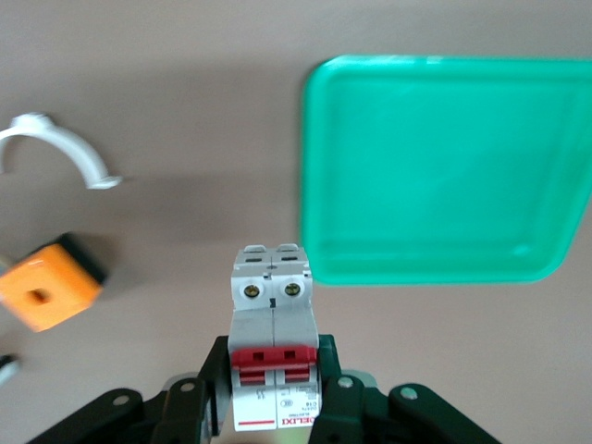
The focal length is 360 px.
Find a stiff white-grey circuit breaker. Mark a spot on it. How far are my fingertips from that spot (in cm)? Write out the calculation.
Where the fingertips would meet: pixel (274, 353), depth ≈ 16.4 cm
Stiff white-grey circuit breaker: pixel (272, 338), depth ≈ 14.0 cm
Ahead = object depth − fingertip depth = 14.0 − 16.4 = -2.4 cm
Right of the fingertips ≈ 0.1 cm
Down from the fingertips ≈ -1.5 cm
Distance = √(ahead² + right² + down²) = √((-2.4)² + 0.1² + (-1.5)²) = 2.8 cm
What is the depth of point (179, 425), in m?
0.09
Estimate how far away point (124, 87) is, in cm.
36.6
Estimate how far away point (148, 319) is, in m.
0.50
